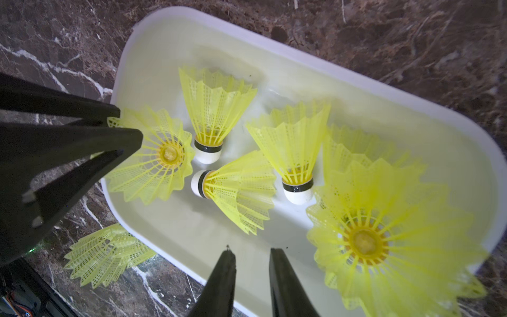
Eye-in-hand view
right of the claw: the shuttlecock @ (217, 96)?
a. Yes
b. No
b. No
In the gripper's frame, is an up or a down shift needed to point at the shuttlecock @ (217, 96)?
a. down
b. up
b. up
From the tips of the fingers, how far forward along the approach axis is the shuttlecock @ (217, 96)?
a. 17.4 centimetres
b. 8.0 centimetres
b. 8.0 centimetres
